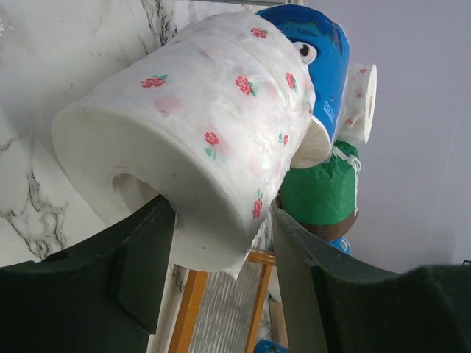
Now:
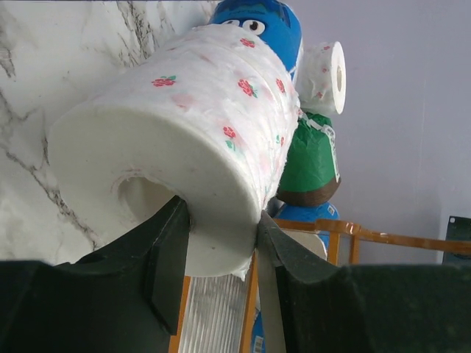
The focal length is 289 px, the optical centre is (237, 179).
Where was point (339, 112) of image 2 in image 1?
[366, 141]
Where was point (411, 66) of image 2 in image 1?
[446, 99]
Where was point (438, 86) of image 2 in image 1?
out of view
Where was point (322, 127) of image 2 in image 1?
[348, 158]
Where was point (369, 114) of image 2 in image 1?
[391, 143]
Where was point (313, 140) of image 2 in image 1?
[338, 172]
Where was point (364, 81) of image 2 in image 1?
[392, 108]
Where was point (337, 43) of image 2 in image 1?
[374, 66]
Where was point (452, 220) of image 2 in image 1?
[466, 264]
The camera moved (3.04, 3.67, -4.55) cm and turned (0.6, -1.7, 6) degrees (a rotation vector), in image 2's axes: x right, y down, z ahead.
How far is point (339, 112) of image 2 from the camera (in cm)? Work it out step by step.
Match in image 1: (366, 141)
Lens distortion: small
Without the rotation = (366, 141) rotated by (-0.6, 1.7, -6) degrees = (372, 130)
Parallax in x = 372 - 339 = 33 px
Pixels from centre = 372 - 237 = 135 px
Depth = (focal length * move right - pixels from centre * move ahead) / parallax = (289 * 3.04 - 135 * (-4.55)) / 33 = (878.56 - (-614.25)) / 33 = 1492.81 / 33 = 45.2 cm
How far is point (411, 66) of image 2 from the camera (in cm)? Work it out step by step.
Match in image 1: (446, 99)
Lens distortion: small
Without the rotation = (446, 99) rotated by (-0.6, 1.7, -6) degrees = (449, 78)
Parallax in x = 449 - 411 = 38 px
Pixels from centre = 449 - 237 = 212 px
Depth = (focal length * move right - pixels from centre * move ahead) / parallax = (289 * 3.04 - 212 * (-4.55)) / 38 = (878.56 - (-964.6)) / 38 = 1843.16 / 38 = 48.5 cm
